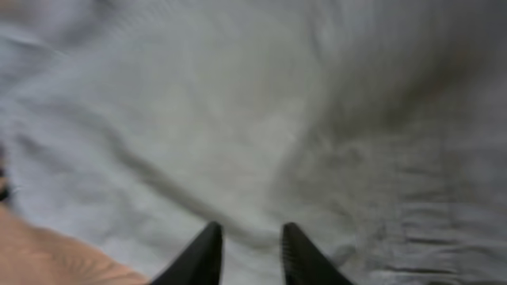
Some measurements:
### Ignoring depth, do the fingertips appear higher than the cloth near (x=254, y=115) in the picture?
No.

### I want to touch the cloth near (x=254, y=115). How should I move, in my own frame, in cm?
Approximately 0.2cm to the right, 1.9cm up and 8.2cm forward.

